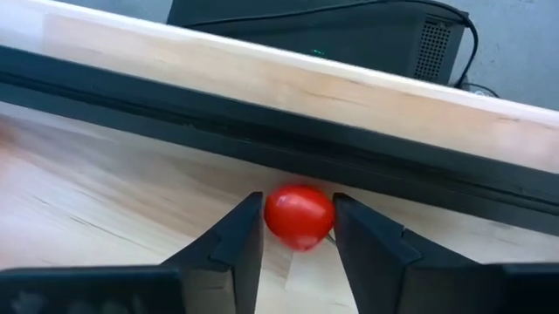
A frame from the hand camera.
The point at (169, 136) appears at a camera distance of 10.6 centimetres.
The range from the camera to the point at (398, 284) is 6.2 centimetres.
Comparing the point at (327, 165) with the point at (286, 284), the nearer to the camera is the point at (327, 165).
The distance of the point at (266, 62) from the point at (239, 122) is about 2.7 centimetres.
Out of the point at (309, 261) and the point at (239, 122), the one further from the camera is the point at (309, 261).
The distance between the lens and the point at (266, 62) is 11.0 centimetres.
